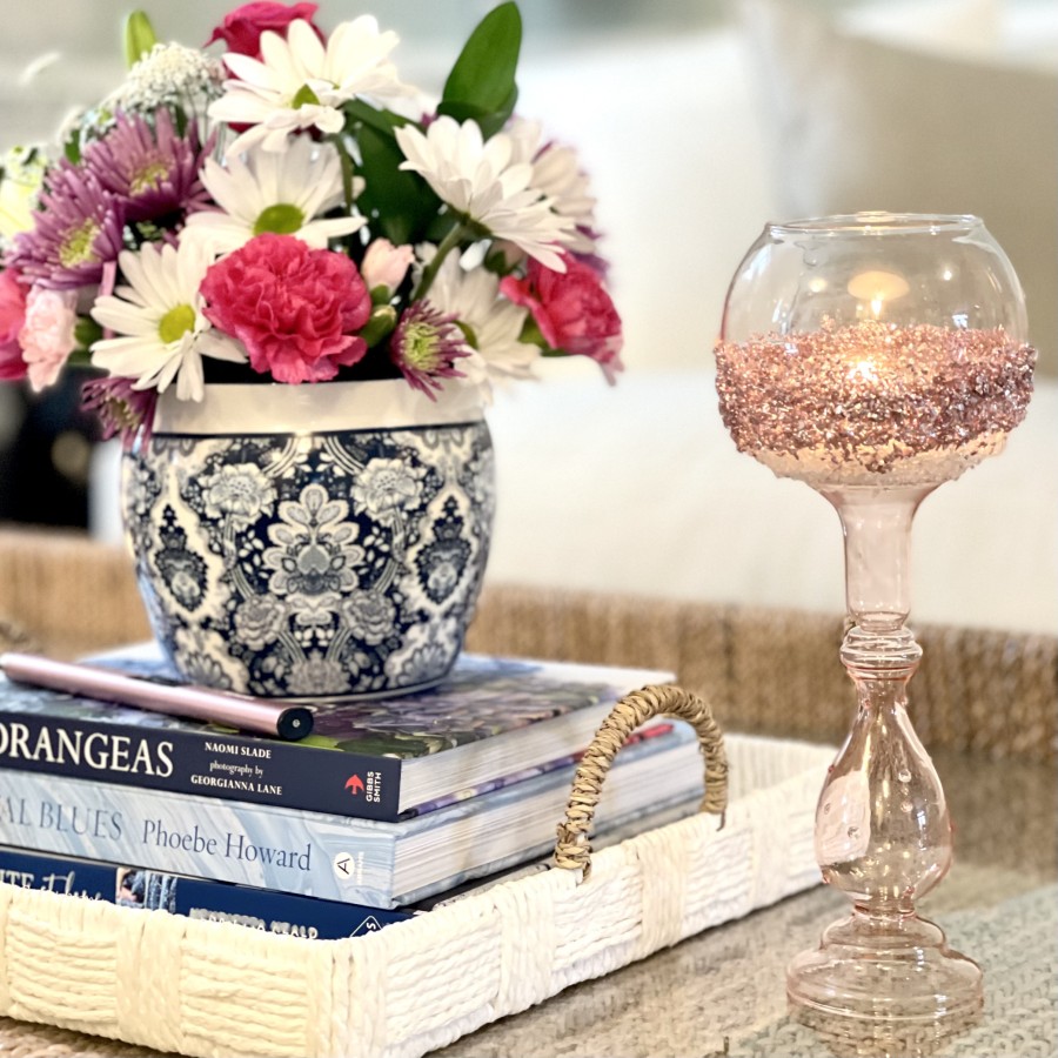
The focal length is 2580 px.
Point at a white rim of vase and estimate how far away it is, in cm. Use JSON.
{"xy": [313, 409], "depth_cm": 96.3}
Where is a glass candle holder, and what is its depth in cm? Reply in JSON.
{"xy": [875, 442], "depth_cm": 86.8}
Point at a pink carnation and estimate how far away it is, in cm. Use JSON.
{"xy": [289, 307], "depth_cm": 93.1}
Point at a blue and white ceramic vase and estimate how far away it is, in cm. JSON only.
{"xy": [313, 535], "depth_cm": 95.9}
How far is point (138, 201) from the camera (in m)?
0.968
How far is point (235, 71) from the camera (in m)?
0.954
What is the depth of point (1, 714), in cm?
96.5
